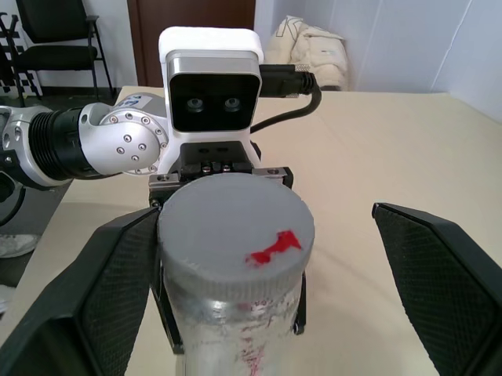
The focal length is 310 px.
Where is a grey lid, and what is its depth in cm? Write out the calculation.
Pixel: (225, 217)
Endpoints: (159, 237), (313, 237)
Size in the image = 313 − 159 = 154 px
True size ≈ 4.3 cm
Distance = focal length × true size / size in the image = 310 × 4.3 / 154 = 8.7 cm
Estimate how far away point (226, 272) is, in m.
0.077
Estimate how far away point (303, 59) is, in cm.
118.5
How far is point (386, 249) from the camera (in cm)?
9.6
